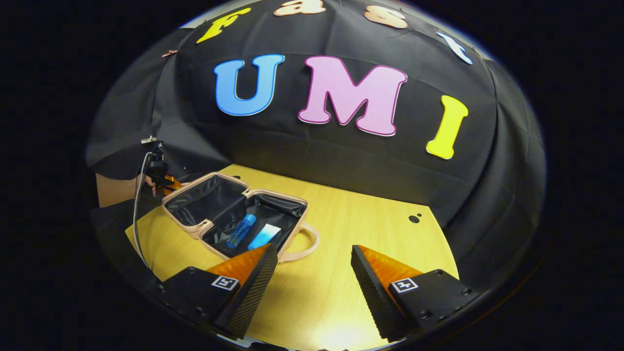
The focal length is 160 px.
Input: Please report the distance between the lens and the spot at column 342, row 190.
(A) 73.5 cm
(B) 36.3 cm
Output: (A)
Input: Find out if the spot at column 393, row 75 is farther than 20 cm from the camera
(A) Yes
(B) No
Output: (A)
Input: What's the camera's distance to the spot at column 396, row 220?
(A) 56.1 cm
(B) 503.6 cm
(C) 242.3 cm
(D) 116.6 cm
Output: (A)
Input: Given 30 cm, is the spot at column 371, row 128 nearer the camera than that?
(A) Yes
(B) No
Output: (B)
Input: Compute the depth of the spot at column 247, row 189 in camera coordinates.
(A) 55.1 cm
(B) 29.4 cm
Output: (A)
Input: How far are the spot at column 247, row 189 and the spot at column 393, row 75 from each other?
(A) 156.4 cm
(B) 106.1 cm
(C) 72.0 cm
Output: (C)
